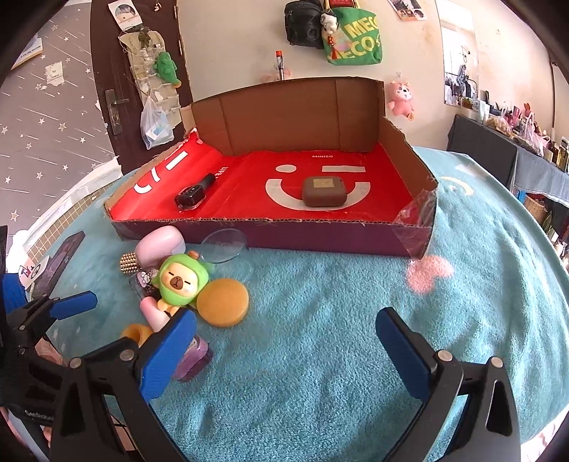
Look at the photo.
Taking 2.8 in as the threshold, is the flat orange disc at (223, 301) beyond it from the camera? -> yes
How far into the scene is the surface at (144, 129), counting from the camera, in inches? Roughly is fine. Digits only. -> 34
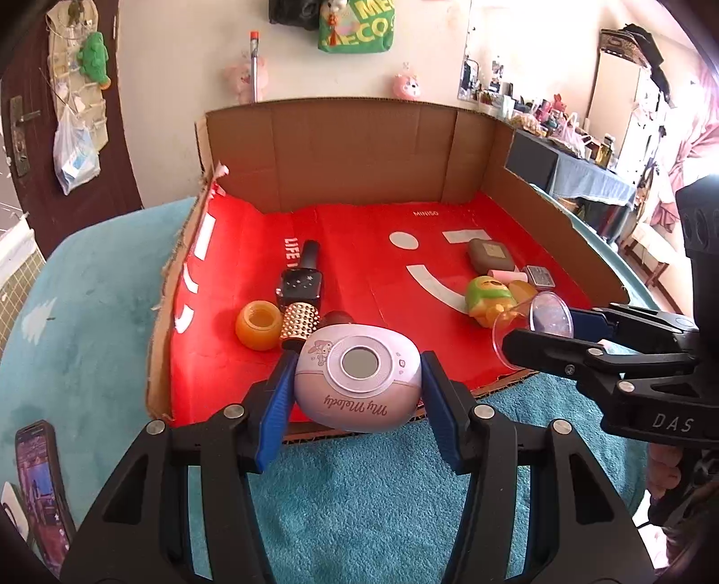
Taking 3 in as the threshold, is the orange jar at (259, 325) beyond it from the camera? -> yes
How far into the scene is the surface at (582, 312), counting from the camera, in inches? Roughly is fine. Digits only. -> 5
